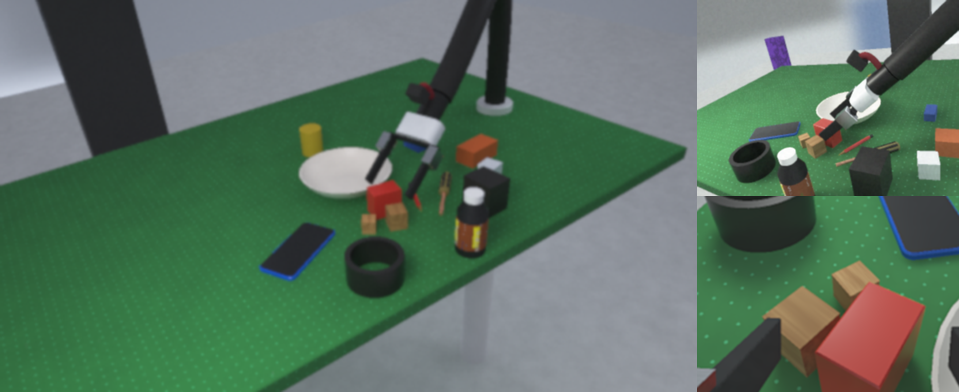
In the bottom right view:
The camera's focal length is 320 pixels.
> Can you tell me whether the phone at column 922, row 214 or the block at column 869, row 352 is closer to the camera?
It's the block.
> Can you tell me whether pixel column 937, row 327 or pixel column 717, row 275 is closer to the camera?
It's pixel column 937, row 327.
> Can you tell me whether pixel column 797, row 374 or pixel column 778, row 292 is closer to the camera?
It's pixel column 797, row 374.
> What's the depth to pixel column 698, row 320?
Its depth is about 24.4 centimetres.
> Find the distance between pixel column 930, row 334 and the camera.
Roughly 22.0 centimetres.
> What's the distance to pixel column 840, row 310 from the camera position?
Pixel column 840, row 310 sits about 24.0 centimetres away.
